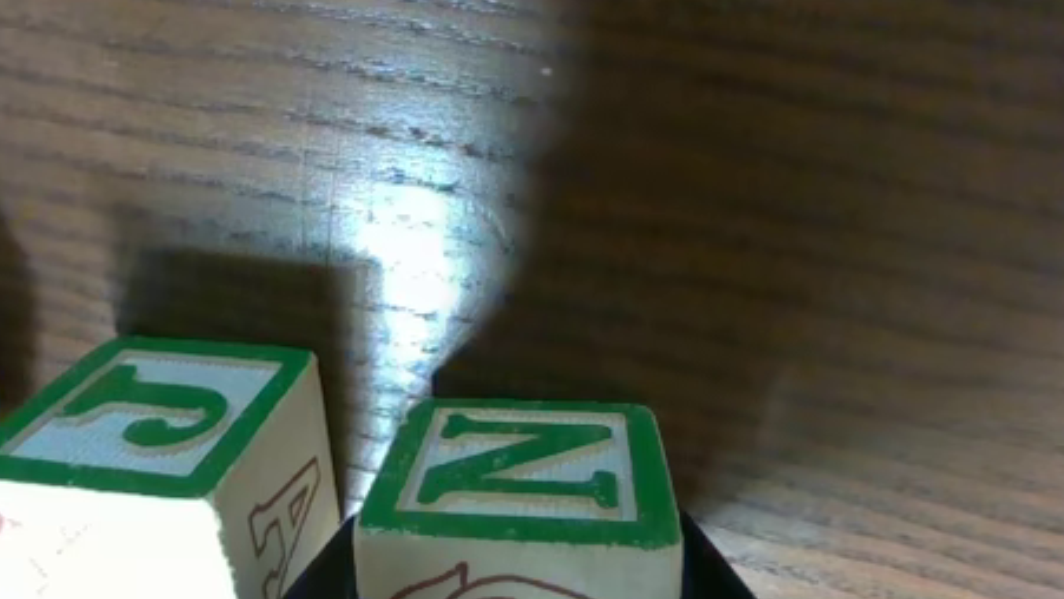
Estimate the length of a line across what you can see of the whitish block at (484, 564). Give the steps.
True size ≈ 3.0 cm
Edges: (357, 564), (680, 564)
Size in the image = 680 − 357 = 323 px
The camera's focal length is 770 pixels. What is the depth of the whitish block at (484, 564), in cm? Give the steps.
Distance = focal length × true size / size in the image = 770 × 3.0 / 323 = 7.2 cm
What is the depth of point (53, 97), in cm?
8.7
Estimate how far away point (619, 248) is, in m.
0.084
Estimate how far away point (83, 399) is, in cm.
8.7
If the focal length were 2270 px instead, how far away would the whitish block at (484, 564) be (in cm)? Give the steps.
Distance = focal length × true size / size in the image = 2270 × 3.0 / 323 = 21.1 cm
